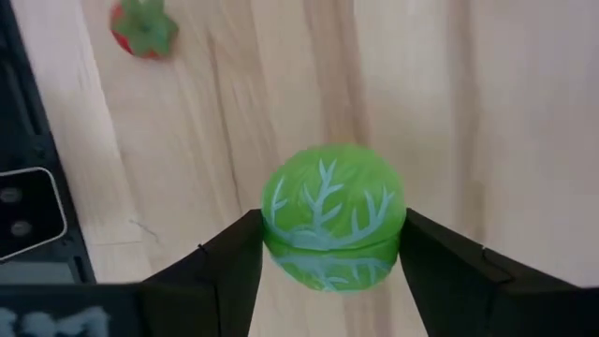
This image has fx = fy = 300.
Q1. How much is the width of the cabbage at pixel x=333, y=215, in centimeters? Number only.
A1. 4.5

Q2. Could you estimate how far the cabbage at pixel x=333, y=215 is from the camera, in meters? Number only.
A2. 0.091

